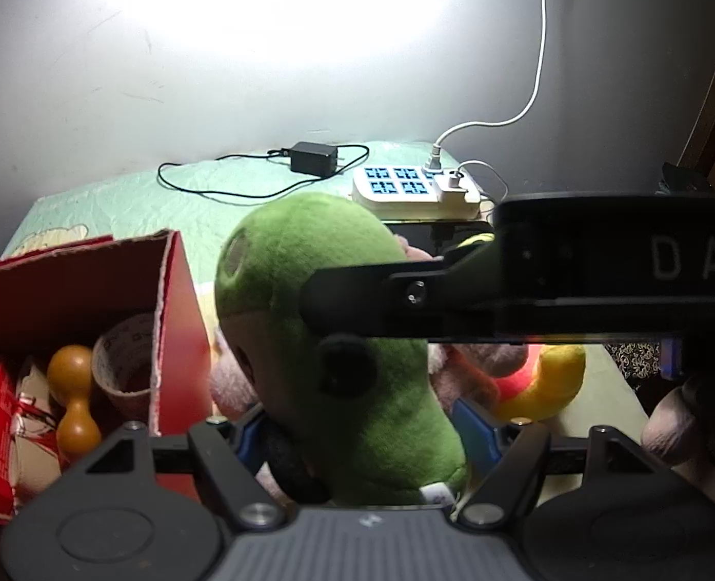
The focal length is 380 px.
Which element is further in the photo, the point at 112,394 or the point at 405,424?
the point at 112,394

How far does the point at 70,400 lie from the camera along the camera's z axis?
228 mm

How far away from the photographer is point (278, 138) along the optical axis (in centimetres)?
60.7

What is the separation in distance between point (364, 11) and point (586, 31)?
0.475 metres

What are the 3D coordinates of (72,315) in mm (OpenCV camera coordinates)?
(-237, 17, 251)

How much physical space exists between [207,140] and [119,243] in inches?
16.23

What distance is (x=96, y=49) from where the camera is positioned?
388mm

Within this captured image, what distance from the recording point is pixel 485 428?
0.105 meters

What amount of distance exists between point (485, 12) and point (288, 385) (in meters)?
0.696

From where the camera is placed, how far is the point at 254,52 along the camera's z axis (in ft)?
1.606

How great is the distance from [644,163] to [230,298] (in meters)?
1.220

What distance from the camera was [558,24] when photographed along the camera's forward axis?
535mm

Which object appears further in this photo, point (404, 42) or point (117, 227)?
point (404, 42)

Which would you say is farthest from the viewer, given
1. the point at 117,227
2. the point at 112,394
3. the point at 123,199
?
the point at 123,199

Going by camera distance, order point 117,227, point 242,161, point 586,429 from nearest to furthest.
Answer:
point 586,429 < point 117,227 < point 242,161

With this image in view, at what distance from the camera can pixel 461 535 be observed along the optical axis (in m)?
0.052

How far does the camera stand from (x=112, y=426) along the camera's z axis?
0.834 feet

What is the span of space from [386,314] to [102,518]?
0.075 meters

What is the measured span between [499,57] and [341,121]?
0.324 m

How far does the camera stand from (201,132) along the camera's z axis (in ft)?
1.822

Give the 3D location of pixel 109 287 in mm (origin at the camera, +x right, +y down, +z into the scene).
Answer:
(-191, -4, 249)

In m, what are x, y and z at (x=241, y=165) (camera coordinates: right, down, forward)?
(-0.187, -0.203, 0.576)

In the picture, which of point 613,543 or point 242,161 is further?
point 242,161
